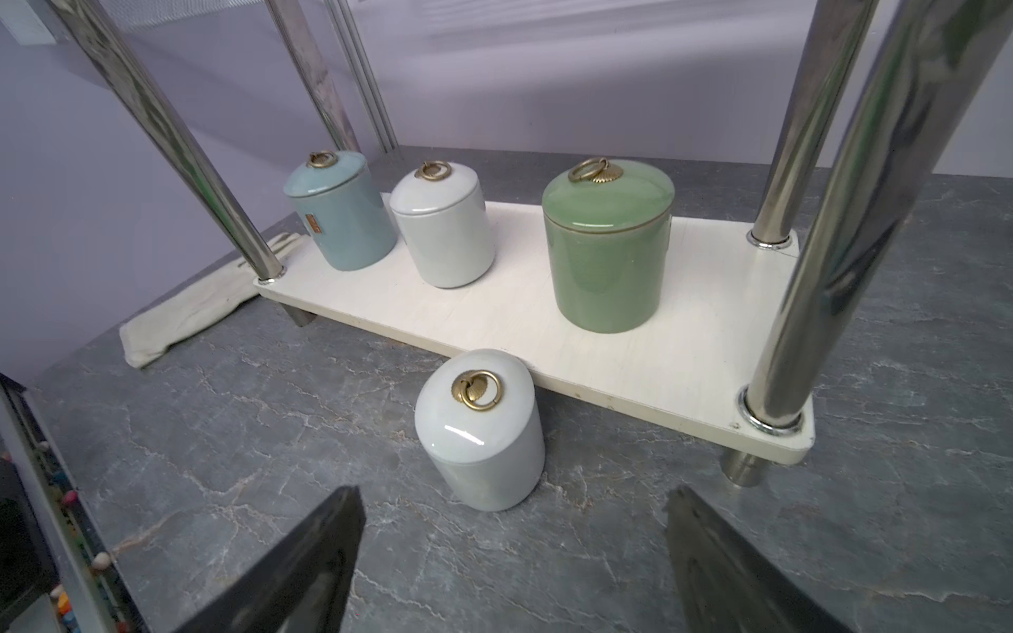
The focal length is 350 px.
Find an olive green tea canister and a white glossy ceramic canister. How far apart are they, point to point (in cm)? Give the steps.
Olive green tea canister: at (607, 203), depth: about 20.4 cm
White glossy ceramic canister: at (476, 410), depth: about 19.9 cm
Gap across the image: about 13.3 cm
Depth gap = 20.4 - 19.9 = 0.5 cm
Straight-line distance = sqrt(gap across the image^2 + depth gap^2) = sqrt(13.3^2 + 0.5^2) = 13.3 cm
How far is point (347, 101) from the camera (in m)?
0.769
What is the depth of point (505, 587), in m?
0.216
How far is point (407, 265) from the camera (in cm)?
36.3
